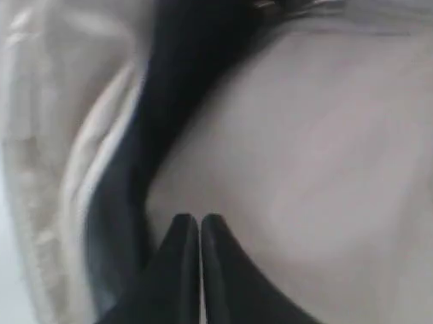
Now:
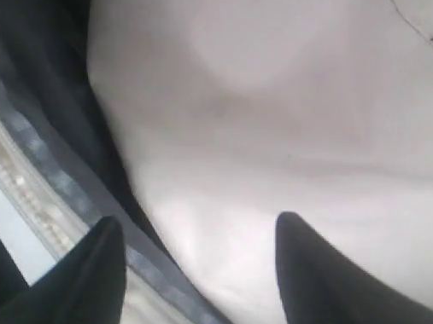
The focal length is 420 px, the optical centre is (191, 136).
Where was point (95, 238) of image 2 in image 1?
on the gripper
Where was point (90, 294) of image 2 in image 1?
on the gripper
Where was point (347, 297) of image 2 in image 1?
on the gripper
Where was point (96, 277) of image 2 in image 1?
on the gripper
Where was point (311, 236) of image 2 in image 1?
on the gripper
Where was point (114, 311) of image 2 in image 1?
on the gripper
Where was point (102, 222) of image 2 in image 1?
on the gripper
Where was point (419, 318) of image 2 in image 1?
on the gripper
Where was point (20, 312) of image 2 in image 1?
on the gripper
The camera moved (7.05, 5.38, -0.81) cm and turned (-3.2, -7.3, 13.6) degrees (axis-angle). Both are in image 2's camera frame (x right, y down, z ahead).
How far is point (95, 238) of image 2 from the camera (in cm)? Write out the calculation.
Same point in image 1: it moves with the camera, so can't triangulate
Depth by eye: about 10.3 cm
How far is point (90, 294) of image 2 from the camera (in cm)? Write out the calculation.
Same point in image 1: it moves with the camera, so can't triangulate
Depth by eye: about 8.8 cm
